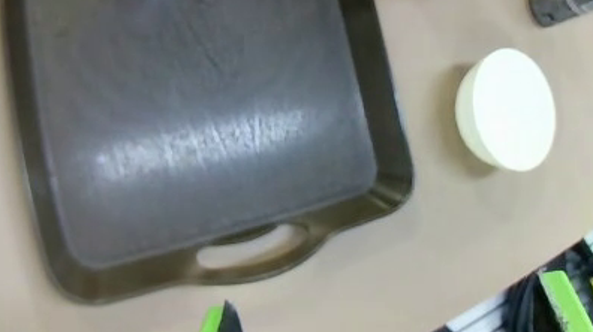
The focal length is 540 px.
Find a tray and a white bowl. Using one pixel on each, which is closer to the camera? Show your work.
Tray: pixel (202, 111), depth ≈ 38.0 cm
White bowl: pixel (505, 97), depth ≈ 51.1 cm
Compare the depths: 38.0 < 51.1
Closer to the camera: tray
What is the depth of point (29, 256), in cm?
29.5
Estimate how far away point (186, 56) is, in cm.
38.0
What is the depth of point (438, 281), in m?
0.473
